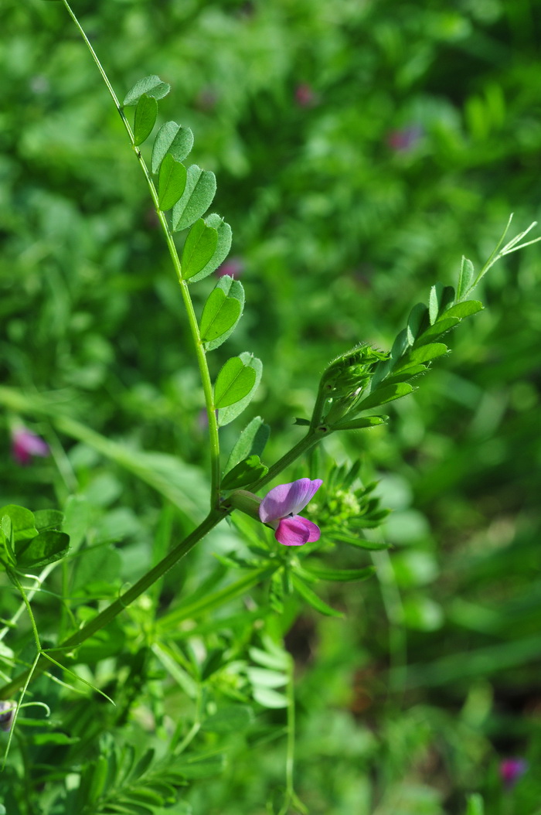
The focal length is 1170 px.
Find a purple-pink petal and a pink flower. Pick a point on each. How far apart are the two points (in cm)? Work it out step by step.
Purple-pink petal: pixel (287, 499), depth ~ 24.0 cm
Pink flower: pixel (288, 510), depth ~ 24.2 cm
Difference in the image plane ~ 0.3 cm
Depth difference = 24.2 - 24.0 = 0.2 cm
Straight-line distance = sqrt(difference in the image plane**2 + depth difference**2) = sqrt(0.3**2 + 0.2**2) = 0.4 cm
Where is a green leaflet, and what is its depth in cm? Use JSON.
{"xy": [248, 397], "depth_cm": 26.1}
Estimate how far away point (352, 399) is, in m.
0.239
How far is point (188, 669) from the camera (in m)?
0.316
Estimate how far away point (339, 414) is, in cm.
24.0
